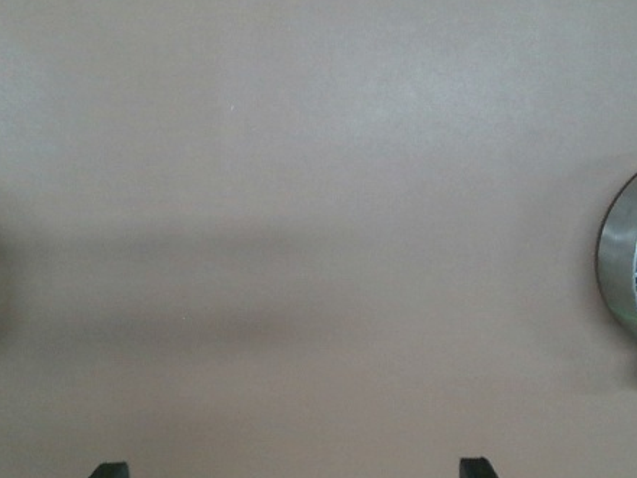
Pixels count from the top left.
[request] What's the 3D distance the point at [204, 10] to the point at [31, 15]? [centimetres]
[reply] 18.0
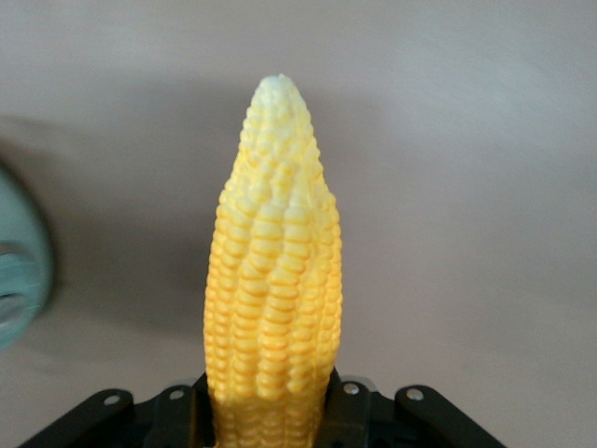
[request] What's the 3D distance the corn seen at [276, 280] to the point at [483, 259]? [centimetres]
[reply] 28.2
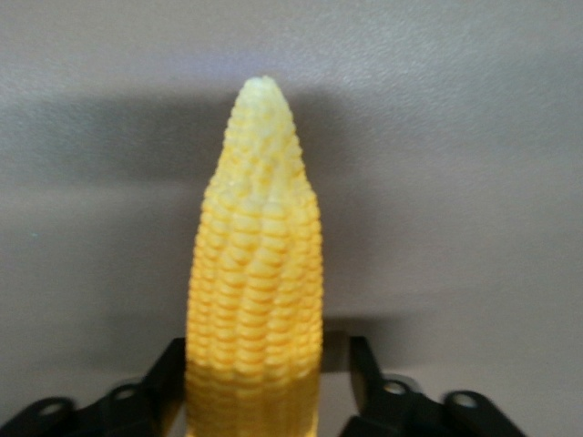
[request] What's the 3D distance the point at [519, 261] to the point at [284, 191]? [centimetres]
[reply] 10.2
